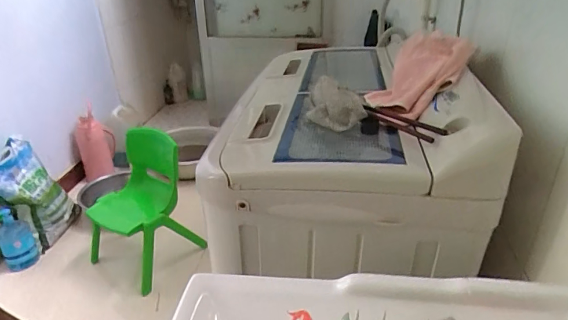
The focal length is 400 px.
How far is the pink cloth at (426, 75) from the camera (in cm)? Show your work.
Edges: (460, 37), (401, 115)
Physical span ≈ 17.4 cm
Apparent span = √((460 - 401)² + (115 - 37)²) = 98 px
Distance = focal length · physical span / apparent span = 400 · 17.4 / 98 = 71.0 cm
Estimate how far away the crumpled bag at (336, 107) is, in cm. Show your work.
Edges: (314, 83), (366, 116)
Physical span ≈ 10.1 cm
Apparent span = √((366 - 314)² + (116 - 83)²) = 62 px
Distance = focal length · physical span / apparent span = 400 · 10.1 / 62 = 65.2 cm
